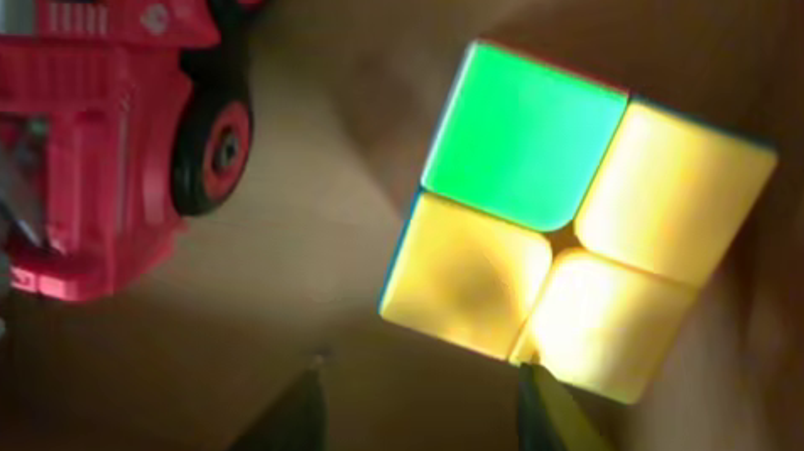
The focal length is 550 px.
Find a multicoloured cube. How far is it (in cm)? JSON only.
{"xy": [558, 156], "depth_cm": 9.0}
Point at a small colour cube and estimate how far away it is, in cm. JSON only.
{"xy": [532, 117], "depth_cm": 8.8}
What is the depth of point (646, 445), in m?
0.14
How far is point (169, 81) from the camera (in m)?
0.11
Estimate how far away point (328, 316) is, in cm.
15.5
